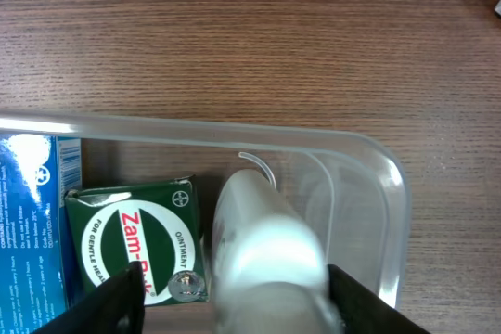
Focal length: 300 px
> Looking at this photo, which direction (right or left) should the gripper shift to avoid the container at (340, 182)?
left
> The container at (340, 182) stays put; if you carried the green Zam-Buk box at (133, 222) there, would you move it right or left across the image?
right
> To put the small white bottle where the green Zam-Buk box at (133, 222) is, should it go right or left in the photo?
left
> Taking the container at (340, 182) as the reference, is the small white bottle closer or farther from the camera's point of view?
closer
